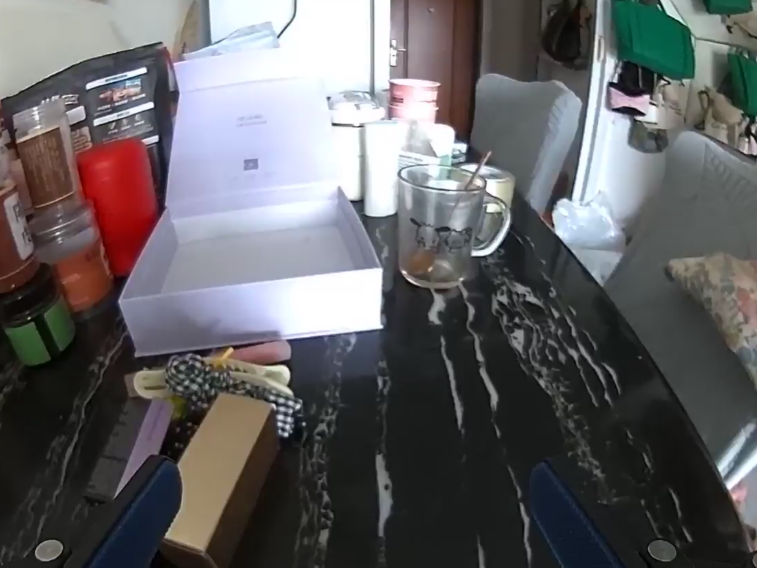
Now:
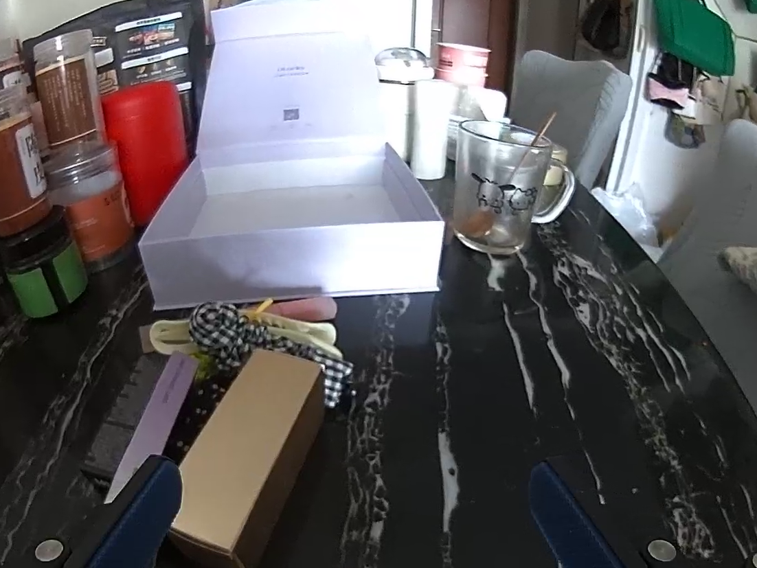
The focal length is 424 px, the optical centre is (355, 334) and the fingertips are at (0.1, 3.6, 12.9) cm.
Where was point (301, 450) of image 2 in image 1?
[261, 473]
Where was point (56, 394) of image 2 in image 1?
[56, 434]
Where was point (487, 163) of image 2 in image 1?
[428, 205]
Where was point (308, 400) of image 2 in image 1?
[262, 431]
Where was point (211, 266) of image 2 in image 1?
[181, 317]
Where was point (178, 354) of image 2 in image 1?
[157, 398]
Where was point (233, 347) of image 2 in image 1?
[202, 392]
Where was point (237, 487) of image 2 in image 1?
[208, 500]
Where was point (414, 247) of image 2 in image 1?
[356, 292]
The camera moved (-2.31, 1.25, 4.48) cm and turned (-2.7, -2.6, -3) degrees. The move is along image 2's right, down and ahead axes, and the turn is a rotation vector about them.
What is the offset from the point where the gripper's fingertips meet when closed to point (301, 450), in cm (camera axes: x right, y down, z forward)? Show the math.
Match in image 1: (261, 473)
Lens distortion: too large to triangulate
Depth ≈ 19.2 cm
Right of the camera ≈ -2.5 cm
Down from the camera ≈ 5.5 cm
From the fingertips = (right, down, depth) − fingertips = (-2.5, 5.5, 19.2) − (0.1, 3.6, 12.9) = (-2.6, 1.9, 6.3) cm
Between the fingers? no
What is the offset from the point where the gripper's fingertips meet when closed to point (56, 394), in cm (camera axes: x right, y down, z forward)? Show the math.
Match in image 1: (56, 434)
Lens distortion: too large to triangulate
Depth ≈ 23.2 cm
Right of the camera ≈ -20.1 cm
Down from the camera ≈ 4.1 cm
From the fingertips = (right, down, depth) − fingertips = (-20.1, 4.1, 23.2) − (0.1, 3.6, 12.9) = (-20.2, 0.5, 10.3) cm
Between the fingers? no
